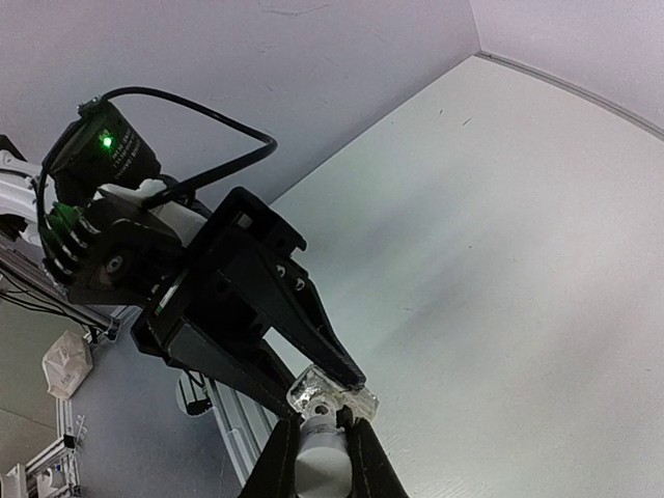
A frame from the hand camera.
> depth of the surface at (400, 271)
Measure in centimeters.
47.4 centimeters.
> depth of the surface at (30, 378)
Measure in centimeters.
102.5 centimeters.
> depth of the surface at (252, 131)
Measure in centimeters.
58.8 centimeters.
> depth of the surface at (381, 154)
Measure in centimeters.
61.9 centimeters.
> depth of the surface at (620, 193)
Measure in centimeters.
37.2 centimeters.
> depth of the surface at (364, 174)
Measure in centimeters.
60.9 centimeters.
